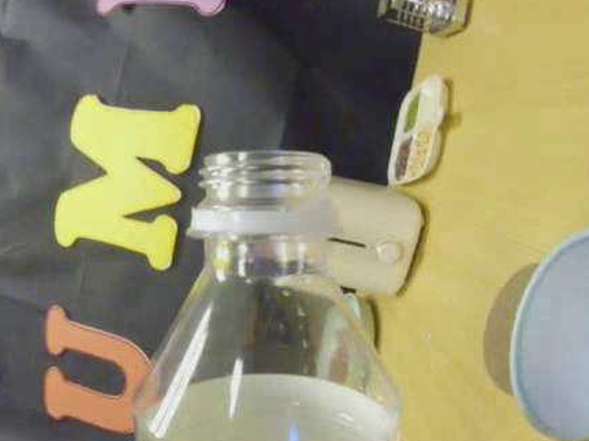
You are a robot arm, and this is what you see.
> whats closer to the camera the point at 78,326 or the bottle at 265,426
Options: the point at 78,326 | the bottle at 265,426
the bottle at 265,426
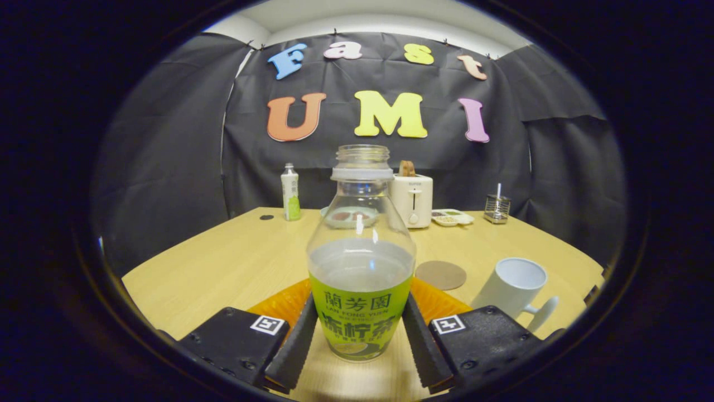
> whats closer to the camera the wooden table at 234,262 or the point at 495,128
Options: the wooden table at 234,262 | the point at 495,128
the wooden table at 234,262
